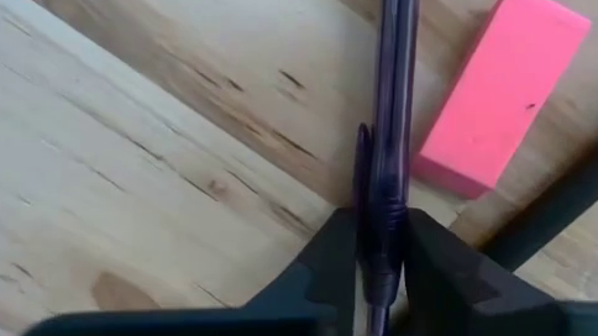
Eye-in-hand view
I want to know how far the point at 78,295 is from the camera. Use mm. 113 mm
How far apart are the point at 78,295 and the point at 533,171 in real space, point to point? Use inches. 4.7 in
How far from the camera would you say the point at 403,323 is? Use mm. 102 mm
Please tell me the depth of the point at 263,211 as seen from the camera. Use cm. 9.9 cm
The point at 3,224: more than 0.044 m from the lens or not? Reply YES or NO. YES
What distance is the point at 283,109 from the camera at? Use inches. 3.6 in
